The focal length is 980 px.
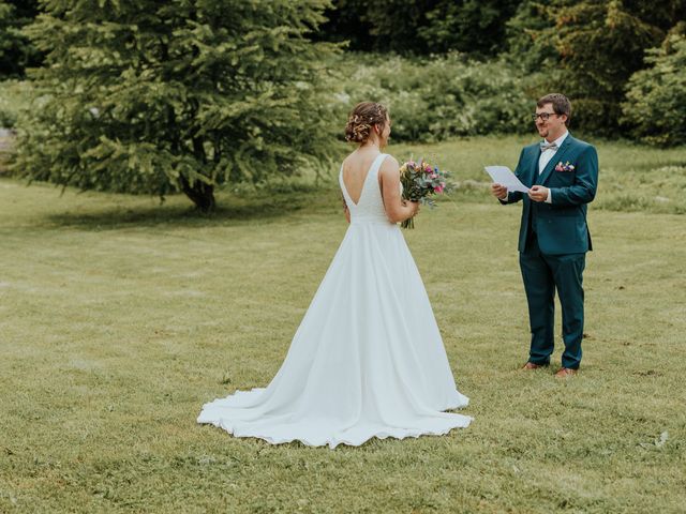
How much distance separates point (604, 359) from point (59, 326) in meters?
5.25

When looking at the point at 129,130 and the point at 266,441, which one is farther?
the point at 129,130

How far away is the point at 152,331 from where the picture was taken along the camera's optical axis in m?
9.47

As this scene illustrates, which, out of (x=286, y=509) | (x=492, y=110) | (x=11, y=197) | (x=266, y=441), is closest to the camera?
(x=286, y=509)

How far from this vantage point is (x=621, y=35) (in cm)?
2762

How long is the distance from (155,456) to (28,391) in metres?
2.03

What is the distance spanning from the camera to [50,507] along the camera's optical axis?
16.4ft

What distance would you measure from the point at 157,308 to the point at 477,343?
3.68 metres

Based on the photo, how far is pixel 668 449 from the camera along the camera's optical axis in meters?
5.64

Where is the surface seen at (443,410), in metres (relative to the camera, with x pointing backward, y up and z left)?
(-6.54, -1.03, -0.67)

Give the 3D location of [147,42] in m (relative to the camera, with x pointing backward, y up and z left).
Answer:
(-17.80, 3.91, 3.56)

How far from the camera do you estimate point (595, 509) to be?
477cm

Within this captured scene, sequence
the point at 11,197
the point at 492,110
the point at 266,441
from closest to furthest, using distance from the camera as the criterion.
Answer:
the point at 266,441
the point at 11,197
the point at 492,110

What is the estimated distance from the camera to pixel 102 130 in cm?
1831

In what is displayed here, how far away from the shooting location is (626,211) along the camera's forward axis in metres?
17.0

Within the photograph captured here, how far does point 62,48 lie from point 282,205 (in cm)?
535

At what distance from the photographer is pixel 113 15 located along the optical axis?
18141 millimetres

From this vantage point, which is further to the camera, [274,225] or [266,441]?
[274,225]

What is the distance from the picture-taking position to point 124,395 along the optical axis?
714cm

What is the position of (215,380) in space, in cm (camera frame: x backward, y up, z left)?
(-761, -96, 99)

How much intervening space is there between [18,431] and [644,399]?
417cm

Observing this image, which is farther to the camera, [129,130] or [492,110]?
[492,110]

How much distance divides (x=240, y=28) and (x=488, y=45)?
26.2 metres
